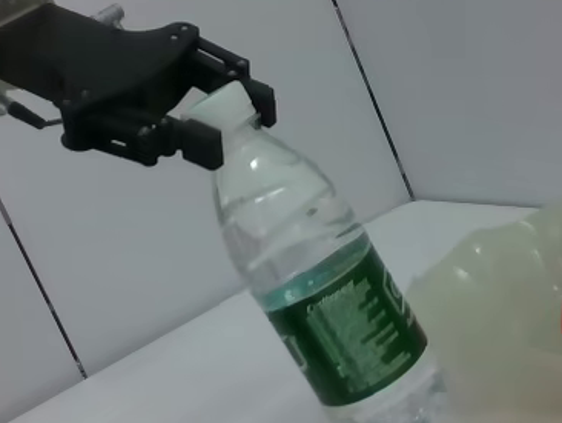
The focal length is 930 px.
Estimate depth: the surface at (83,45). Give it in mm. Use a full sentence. The camera sees the surface at (83,45) at a depth of 435 millimeters.
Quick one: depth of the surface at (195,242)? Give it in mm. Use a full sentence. In camera coordinates, the surface at (195,242) has a depth of 961 millimeters.
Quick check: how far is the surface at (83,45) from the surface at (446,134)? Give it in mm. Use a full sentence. The distance separating the surface at (83,45) and the surface at (446,134) is roughly 557 millimeters.
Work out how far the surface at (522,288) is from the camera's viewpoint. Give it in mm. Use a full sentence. The surface at (522,288) appears at a camera distance of 628 millimeters.
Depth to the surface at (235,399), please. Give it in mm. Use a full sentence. The distance from the camera to the surface at (235,399) comes out to 722 millimeters.
